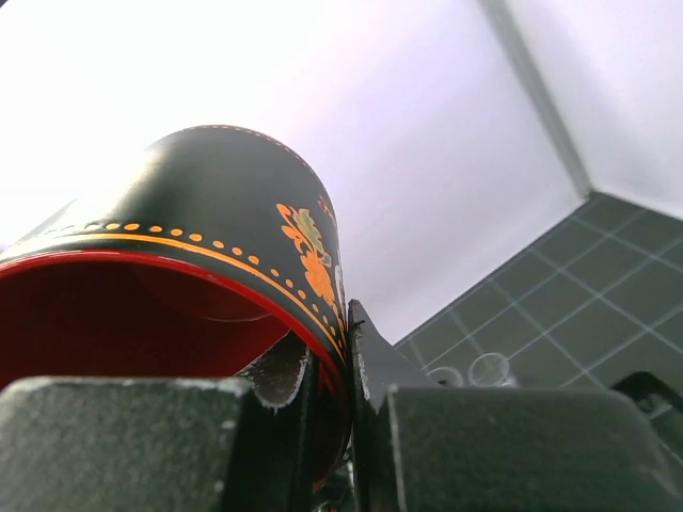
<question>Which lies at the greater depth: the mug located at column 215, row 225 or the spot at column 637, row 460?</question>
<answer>the mug located at column 215, row 225</answer>
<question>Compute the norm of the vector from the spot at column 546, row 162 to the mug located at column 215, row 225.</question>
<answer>36.9 in</answer>
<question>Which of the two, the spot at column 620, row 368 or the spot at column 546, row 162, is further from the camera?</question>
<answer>the spot at column 546, row 162</answer>
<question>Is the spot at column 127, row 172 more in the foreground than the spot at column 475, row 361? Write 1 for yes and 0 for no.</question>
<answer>1</answer>
